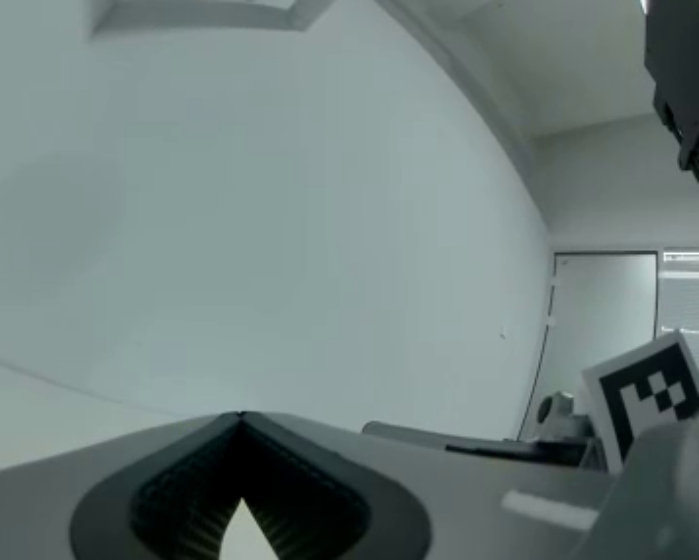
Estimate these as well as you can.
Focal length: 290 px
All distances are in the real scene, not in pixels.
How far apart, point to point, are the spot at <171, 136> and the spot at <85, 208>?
27.3 centimeters.

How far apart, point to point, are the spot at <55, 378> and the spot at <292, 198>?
75.8 centimeters.

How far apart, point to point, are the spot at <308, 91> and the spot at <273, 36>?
21.7 centimeters.

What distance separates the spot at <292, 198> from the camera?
80.8 centimeters.

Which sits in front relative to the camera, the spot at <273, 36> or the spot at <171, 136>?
The spot at <171, 136>.

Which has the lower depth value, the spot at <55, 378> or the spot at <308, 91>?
The spot at <55, 378>.

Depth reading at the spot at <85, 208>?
44.8 centimeters.

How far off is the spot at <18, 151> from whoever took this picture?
33.2 centimeters.

